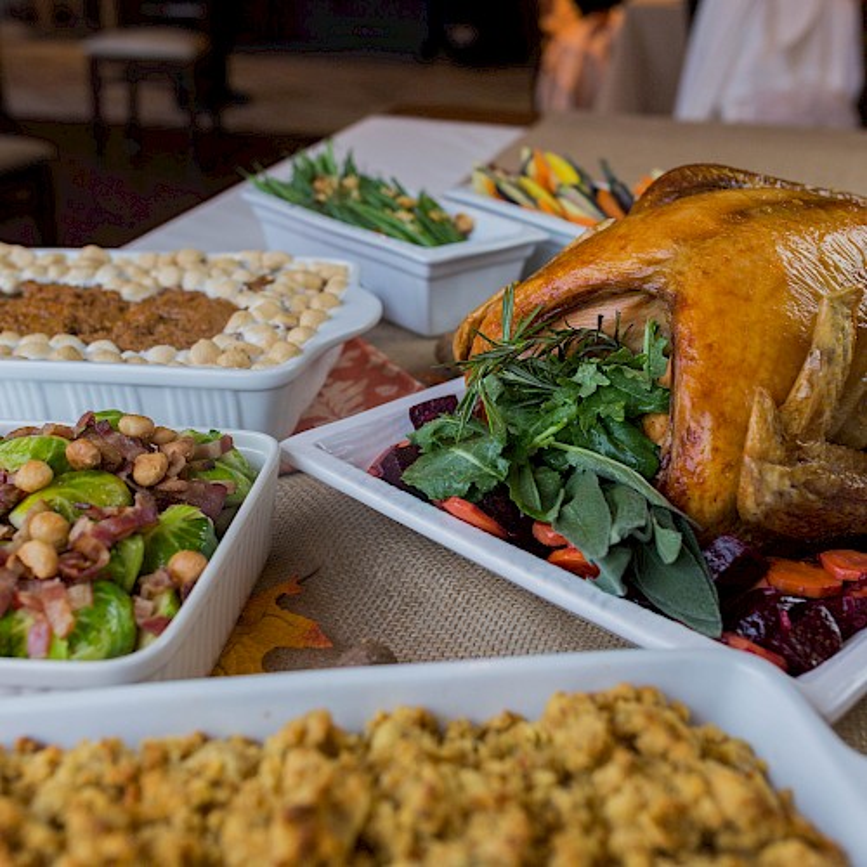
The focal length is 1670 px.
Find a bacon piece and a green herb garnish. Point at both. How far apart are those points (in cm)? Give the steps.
Bacon piece: pixel (193, 495), depth ≈ 77.8 cm
Green herb garnish: pixel (573, 455), depth ≈ 82.5 cm
Gap across the image ≈ 18.2 cm
Depth gap = 82.5 − 77.8 = 4.7 cm
Distance = √(gap across the image² + depth gap²) = √(18.2² + 4.7²) = 18.8 cm
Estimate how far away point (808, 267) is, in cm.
84.1
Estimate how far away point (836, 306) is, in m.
0.80
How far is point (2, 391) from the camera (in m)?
0.94
